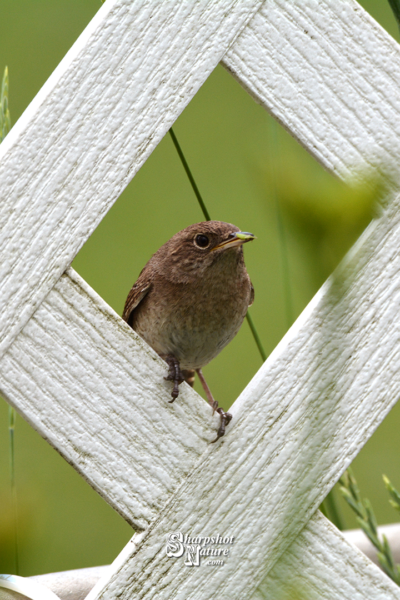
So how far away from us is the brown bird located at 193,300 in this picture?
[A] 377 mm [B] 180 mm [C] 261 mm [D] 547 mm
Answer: [A]
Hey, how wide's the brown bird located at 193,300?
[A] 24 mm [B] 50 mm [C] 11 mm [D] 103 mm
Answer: [B]
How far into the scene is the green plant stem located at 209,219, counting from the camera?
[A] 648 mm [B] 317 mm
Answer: [B]
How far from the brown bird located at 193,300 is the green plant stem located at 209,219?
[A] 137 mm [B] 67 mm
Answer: [B]
